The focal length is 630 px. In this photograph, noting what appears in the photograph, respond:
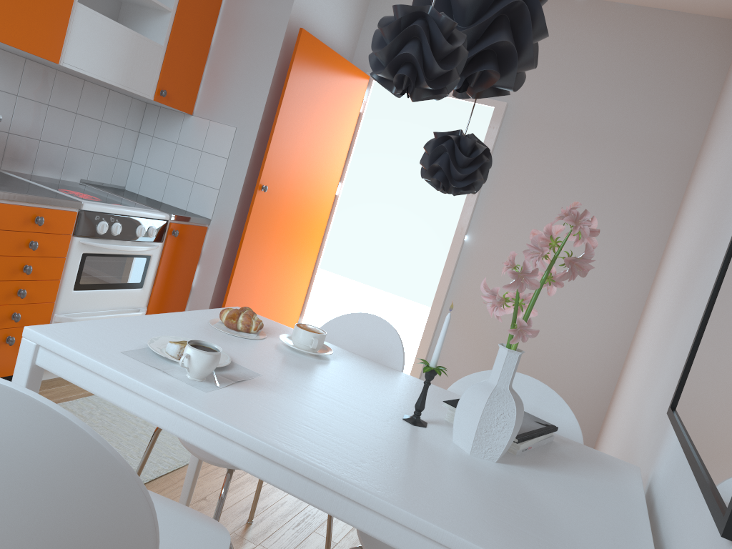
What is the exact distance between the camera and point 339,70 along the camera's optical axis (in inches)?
154

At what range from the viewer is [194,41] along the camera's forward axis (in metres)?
3.56

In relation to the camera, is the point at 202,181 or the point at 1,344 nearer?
the point at 1,344

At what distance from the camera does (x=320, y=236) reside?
4343mm

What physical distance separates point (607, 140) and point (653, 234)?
1.99 feet

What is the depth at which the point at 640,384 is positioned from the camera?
2.50m

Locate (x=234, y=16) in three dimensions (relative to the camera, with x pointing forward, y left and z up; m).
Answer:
(3.65, 0.65, 1.45)

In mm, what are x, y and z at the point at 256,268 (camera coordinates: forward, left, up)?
(3802, 540, -6)

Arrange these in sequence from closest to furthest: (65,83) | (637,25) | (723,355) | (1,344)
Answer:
(723,355) → (1,344) → (65,83) → (637,25)

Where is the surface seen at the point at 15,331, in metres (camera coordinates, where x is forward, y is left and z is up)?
(2.67, 1.40, -0.27)

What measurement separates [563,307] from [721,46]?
5.55ft

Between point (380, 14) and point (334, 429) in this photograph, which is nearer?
point (334, 429)

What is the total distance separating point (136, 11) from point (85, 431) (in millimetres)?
3187

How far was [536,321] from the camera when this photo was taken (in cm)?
389

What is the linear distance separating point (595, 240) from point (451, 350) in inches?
111

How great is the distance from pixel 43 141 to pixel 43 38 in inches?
28.6

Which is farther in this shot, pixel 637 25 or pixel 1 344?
pixel 637 25

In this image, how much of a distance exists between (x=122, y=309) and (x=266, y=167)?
1092mm

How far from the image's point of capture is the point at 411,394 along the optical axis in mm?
1671

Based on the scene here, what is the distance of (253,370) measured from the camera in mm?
1483

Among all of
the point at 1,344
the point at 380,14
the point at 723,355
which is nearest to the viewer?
the point at 723,355

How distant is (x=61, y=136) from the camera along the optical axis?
3.39 meters

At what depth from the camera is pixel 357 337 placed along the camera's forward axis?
2130 millimetres
